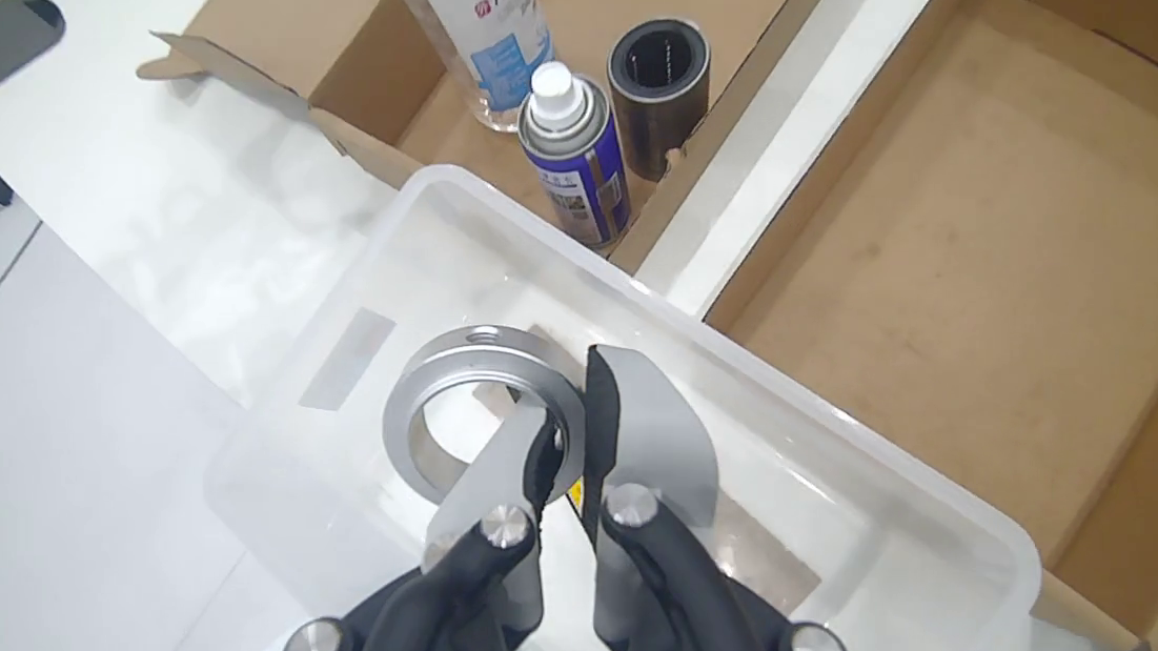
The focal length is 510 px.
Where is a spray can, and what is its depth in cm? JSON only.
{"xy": [565, 128], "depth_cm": 21.7}
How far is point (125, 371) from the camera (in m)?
1.285
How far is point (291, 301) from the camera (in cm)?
35.3
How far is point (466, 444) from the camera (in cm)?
30.9
